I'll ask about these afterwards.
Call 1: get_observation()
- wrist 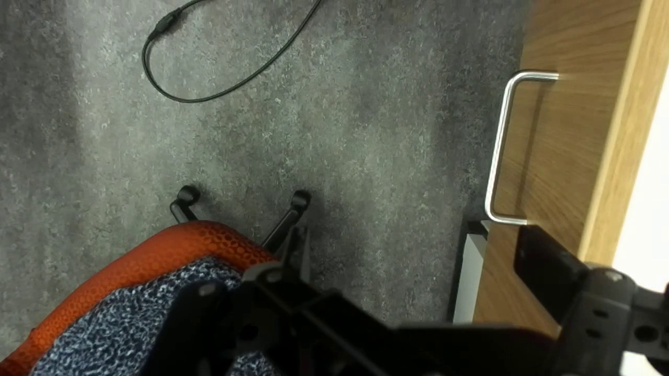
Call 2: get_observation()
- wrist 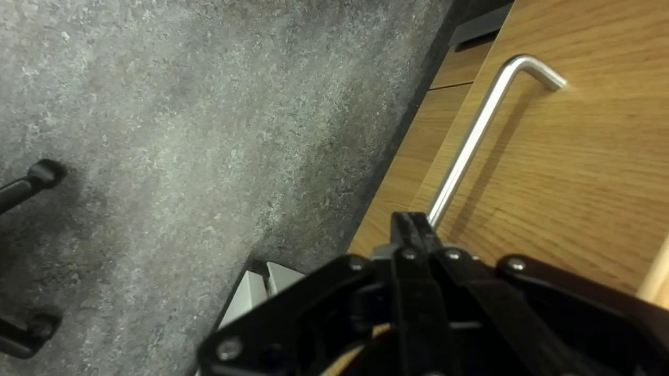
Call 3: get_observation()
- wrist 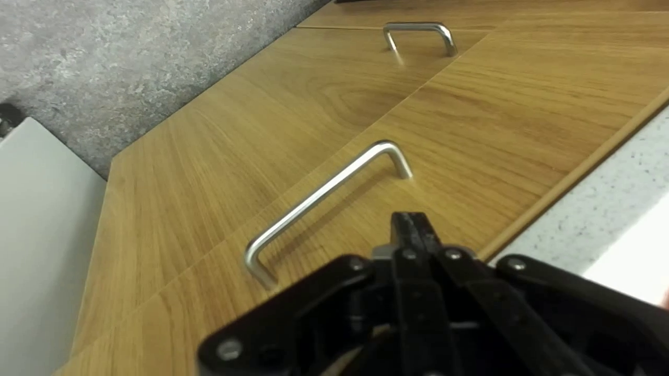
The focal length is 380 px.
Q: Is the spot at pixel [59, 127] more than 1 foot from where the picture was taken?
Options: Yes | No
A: Yes
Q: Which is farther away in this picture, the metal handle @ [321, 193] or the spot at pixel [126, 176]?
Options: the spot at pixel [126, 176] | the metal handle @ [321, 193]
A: the spot at pixel [126, 176]
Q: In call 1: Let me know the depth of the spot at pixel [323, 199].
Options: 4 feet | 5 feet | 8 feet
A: 4 feet
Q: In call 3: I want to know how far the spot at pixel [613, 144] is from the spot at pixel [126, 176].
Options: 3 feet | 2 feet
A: 2 feet
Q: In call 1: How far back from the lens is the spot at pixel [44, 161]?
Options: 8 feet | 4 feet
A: 4 feet
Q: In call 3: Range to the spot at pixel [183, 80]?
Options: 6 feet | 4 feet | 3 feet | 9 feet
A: 3 feet
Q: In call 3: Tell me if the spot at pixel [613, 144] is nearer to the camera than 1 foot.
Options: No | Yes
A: Yes
